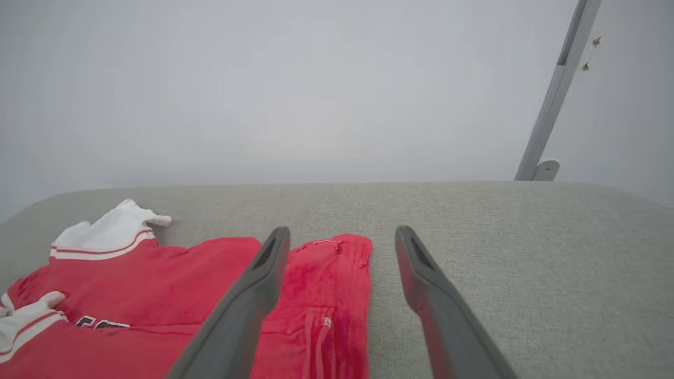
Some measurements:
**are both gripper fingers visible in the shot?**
Yes, both are visible.

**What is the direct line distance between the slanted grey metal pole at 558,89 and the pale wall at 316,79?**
16.6 inches

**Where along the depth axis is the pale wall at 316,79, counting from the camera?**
17.3 inches

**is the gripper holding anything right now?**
Nothing, the fingers are open and empty.

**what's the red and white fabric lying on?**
It's lying on the flat grey surface.

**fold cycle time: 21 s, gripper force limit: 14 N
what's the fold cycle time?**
The fold cycle time is 21 s.

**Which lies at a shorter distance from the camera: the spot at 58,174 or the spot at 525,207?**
The spot at 525,207

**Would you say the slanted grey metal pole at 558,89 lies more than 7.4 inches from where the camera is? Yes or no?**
Yes

